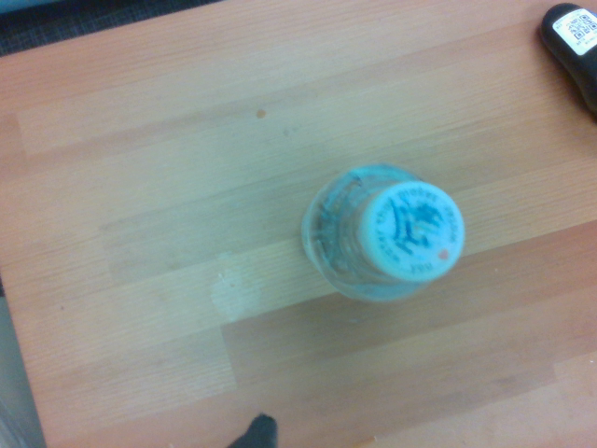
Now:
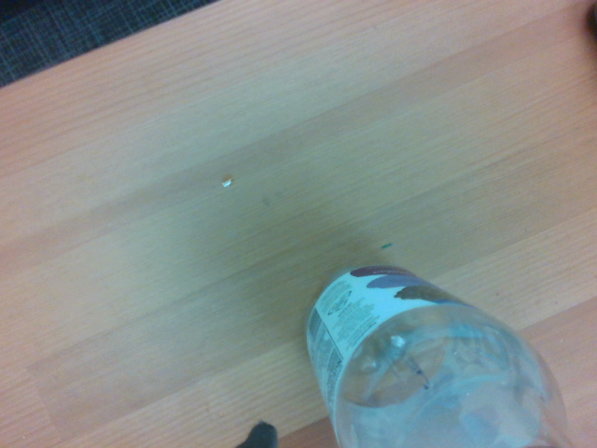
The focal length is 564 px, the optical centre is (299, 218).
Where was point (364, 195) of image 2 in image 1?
[358, 138]
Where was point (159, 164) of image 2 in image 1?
[214, 96]
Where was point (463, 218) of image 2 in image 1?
[429, 165]
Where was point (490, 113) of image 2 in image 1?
[457, 91]
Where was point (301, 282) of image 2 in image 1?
[304, 195]
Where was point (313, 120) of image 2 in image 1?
[327, 80]
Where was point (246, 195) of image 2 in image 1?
[272, 126]
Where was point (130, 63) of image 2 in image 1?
[203, 23]
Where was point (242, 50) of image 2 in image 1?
[283, 24]
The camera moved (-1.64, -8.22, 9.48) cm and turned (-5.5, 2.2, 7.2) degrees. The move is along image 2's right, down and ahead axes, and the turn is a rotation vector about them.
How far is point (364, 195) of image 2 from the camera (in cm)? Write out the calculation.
In image 1: (358, 138)
Lens distortion: small
With the camera's turn undone = (358, 138) rotated by (5.5, -2.2, -7.2) degrees = (323, 77)
Shift in y = 77 - 195 = -118 px
Pixels from centre = 77 - 218 = -141 px
Depth = (focal length * move down - pixels from centre * move ahead) / shift = (564 * (-8.22) - (-141) * 9.48) / (-118) = (-4636.08 - (-1336.68)) / (-118) = -3299.4 / (-118) = 28.0 cm
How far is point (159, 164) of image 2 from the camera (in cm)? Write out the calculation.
In image 1: (214, 96)
Lens distortion: small
With the camera's turn undone = (214, 96) rotated by (5.5, -2.2, -7.2) degrees = (171, 51)
Shift in y = 51 - 164 = -113 px
Pixels from centre = 51 - 218 = -167 px
Depth = (focal length * move down - pixels from centre * move ahead) / shift = (564 * (-8.22) - (-167) * 9.48) / (-113) = (-4636.08 - (-1583.16)) / (-113) = -3052.92 / (-113) = 27.0 cm
